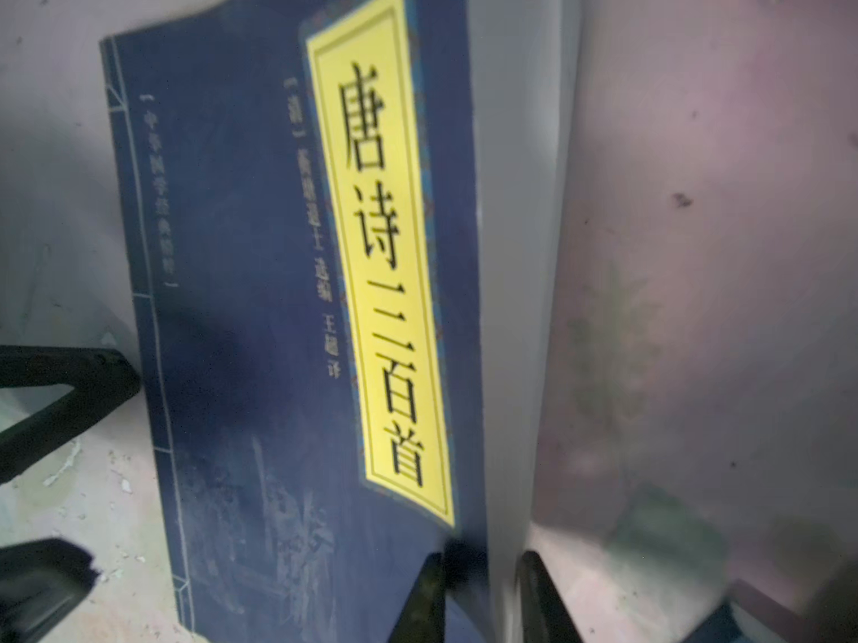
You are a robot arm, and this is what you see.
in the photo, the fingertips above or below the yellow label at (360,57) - below
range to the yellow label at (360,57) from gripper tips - 10.7 centimeters
